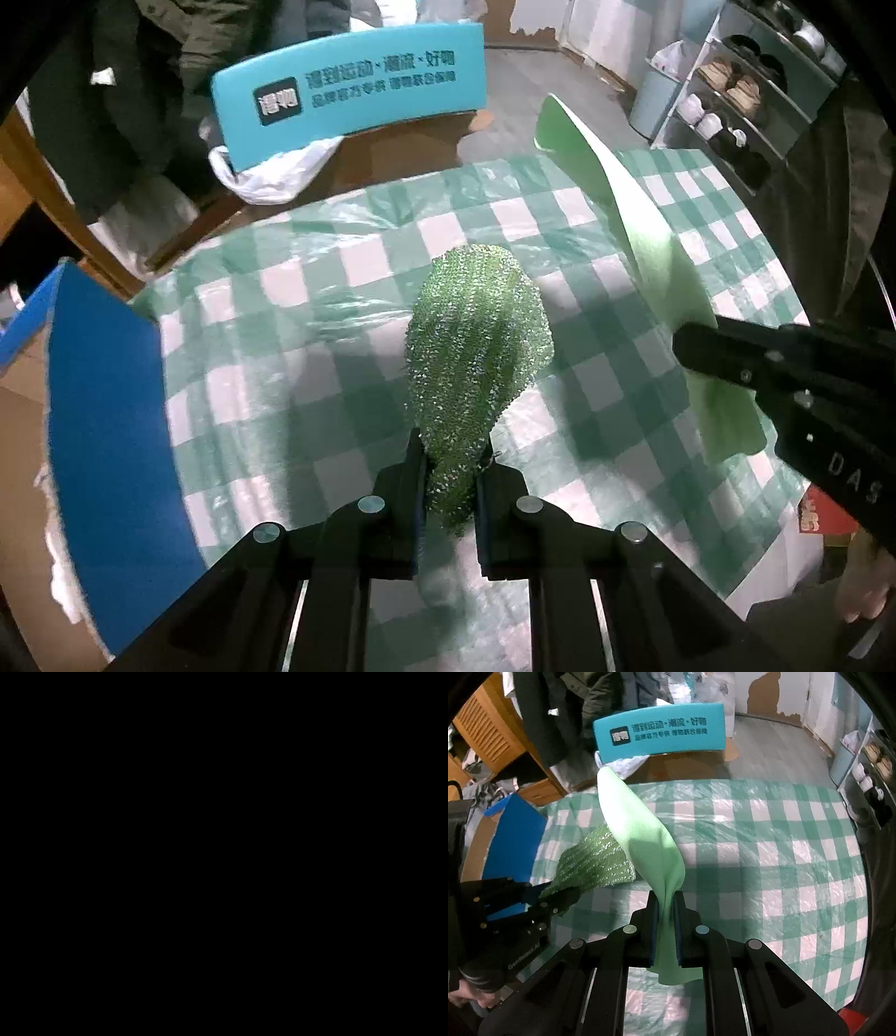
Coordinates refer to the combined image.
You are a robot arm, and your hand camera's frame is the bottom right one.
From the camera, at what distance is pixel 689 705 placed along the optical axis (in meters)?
0.299

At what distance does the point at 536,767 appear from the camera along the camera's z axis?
2.567ft

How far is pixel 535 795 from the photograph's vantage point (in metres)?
0.769

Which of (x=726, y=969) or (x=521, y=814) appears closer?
(x=726, y=969)

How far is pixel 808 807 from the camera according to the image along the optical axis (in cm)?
20.7

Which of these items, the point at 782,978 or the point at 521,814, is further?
the point at 521,814

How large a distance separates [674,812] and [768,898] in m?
0.182

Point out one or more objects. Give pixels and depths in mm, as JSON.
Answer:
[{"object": "scrubbing cloth", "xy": [594, 862], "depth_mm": 161}, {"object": "smooth pale green cloth", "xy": [641, 837], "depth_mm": 111}, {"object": "teal backrest", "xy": [659, 732], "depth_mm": 357}]

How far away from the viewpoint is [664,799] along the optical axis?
0.864ft

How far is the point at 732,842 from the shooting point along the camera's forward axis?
228 mm

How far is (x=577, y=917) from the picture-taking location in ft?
0.725

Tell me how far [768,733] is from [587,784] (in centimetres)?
127.7

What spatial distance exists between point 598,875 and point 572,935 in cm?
13.0

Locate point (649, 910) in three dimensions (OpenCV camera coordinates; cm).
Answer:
(-0.8, 3.2, 9.3)

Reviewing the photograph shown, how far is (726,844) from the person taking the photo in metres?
0.229

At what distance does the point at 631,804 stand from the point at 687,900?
147 millimetres

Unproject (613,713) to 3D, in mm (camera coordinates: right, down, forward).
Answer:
(-143, -387, 347)

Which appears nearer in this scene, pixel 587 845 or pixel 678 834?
pixel 587 845
